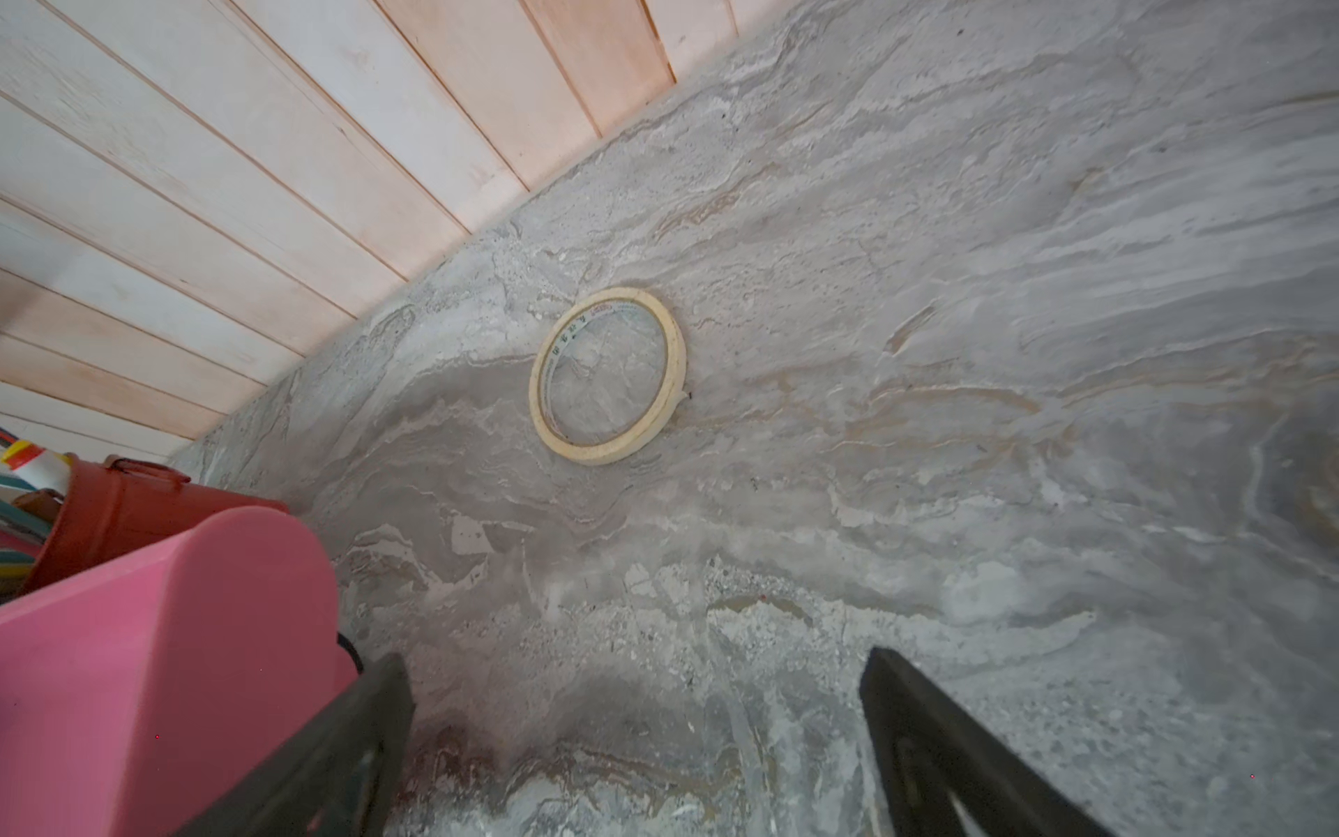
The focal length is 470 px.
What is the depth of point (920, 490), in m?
0.169
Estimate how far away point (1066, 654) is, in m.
0.138
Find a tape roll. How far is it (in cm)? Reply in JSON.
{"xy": [611, 300], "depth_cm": 26.4}
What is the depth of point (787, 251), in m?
0.230
